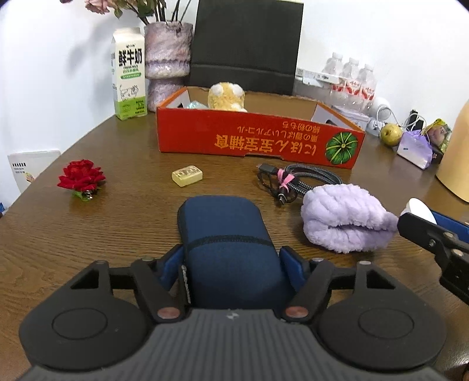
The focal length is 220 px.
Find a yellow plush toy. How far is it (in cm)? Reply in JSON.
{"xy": [225, 97], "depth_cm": 31.9}
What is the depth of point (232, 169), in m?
0.290
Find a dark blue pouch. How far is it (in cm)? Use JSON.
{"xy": [222, 234], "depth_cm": 14.4}
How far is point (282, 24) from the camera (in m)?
0.383
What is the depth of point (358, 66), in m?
0.525
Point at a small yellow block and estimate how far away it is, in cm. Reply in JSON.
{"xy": [186, 175], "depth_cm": 24.9}
